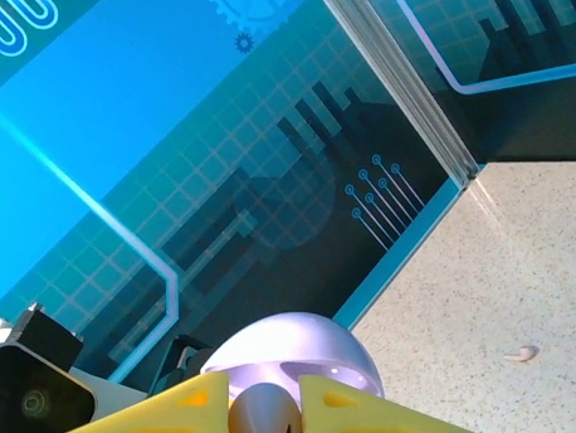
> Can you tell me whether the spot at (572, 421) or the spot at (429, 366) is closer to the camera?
The spot at (572, 421)
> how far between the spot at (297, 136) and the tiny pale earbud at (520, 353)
17.4 in
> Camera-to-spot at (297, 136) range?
31.5 in
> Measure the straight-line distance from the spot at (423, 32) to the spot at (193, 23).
13.8 in
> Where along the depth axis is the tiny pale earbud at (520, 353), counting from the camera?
22.2 in
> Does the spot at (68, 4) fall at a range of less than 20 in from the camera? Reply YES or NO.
NO
